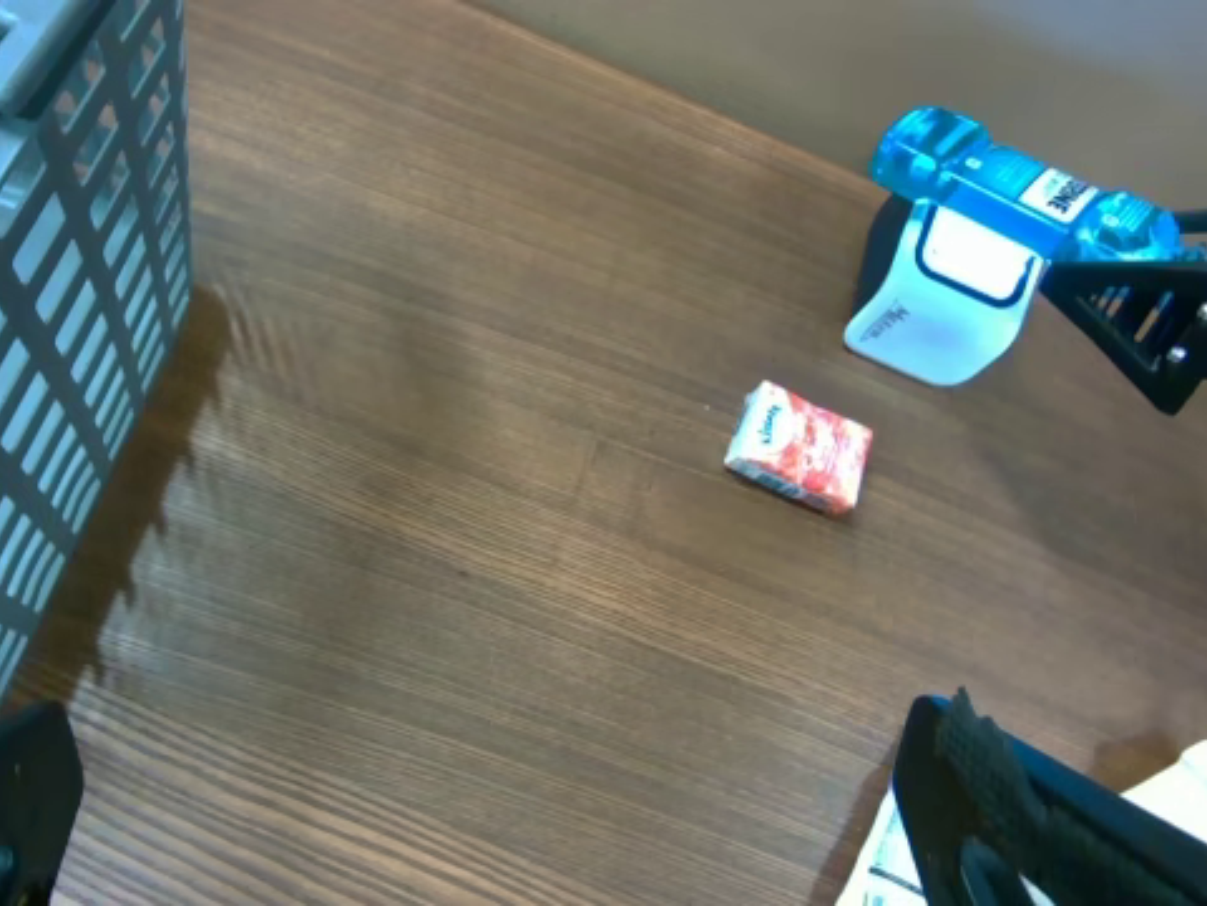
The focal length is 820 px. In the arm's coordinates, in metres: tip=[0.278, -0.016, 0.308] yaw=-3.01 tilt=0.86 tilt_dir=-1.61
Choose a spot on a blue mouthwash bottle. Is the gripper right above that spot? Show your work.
Blue mouthwash bottle: at (1074, 222)
Going straight down, the gripper lands at: (361, 772)
Offset right in the image ≈ 0.301 m
Offset up in the image ≈ 0.236 m
Image right, in the arm's axes = (cos(yaw), sin(yaw)) = (cos(-3.01), sin(-3.01)) = (-0.991, -0.131)
Image up, in the arm's axes = (-sin(yaw), cos(yaw)) = (0.131, -0.991)
Move = offset right * image right + offset up * image up = 0.301 * (-0.991, -0.131) + 0.236 * (0.131, -0.991) = (-0.267, -0.273) m
New position = tip + move = (0.278, -0.016) + (-0.267, -0.273) = (0.011, -0.289) m
Length of the move = sqrt((-0.267)^2 + (-0.273)^2) = 0.382 m
Lined up (within 0.02 m)? 0.382 >= 0.02, so no
